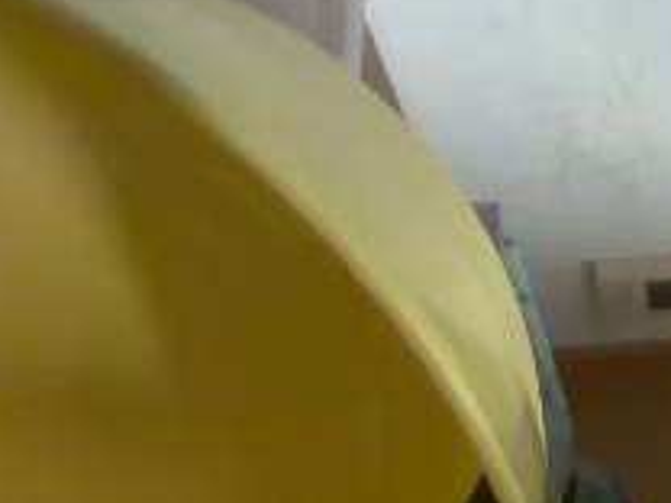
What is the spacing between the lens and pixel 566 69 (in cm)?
83.9

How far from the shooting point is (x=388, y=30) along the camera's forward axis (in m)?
0.82

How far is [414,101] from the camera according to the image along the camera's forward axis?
89.8 cm

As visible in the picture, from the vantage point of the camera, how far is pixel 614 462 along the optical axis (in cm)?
120.2

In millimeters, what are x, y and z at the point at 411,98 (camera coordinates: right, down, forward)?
(66, -131, 893)

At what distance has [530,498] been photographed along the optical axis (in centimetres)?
8.4

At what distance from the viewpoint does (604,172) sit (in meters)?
0.97

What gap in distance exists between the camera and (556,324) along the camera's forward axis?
1.29 meters

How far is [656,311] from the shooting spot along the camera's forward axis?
3.993 ft

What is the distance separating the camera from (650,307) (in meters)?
1.21
